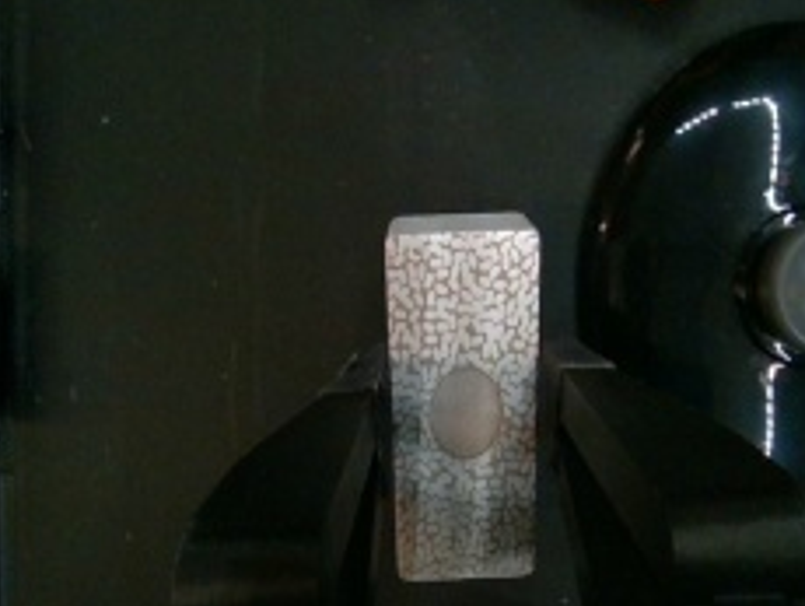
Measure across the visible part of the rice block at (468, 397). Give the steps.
True size ≈ 3.1 cm
Opposite edges: (393, 397), (533, 397)
Apparent size = 533 − 393 = 140 px
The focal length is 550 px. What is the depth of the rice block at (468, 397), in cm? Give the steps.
Distance = focal length × true size / apparent size = 550 × 3.1 / 140 = 12.2 cm
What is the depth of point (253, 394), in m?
0.191
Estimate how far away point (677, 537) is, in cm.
7.2
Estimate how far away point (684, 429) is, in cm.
9.0
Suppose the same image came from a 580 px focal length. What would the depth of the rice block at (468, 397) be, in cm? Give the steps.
Distance = focal length × true size / apparent size = 580 × 3.1 / 140 = 12.8 cm
